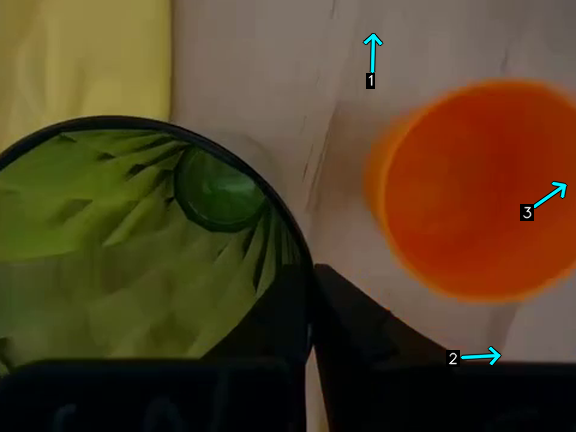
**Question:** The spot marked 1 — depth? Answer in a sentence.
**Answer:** I'd estimate 21.8 cm.

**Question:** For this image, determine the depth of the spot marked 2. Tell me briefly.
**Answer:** Maybe 24.8 cm.

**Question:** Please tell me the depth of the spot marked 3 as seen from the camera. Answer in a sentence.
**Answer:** The depth is 16.5 cm.

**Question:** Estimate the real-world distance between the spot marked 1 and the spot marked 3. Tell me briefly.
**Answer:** approx 12.3 cm

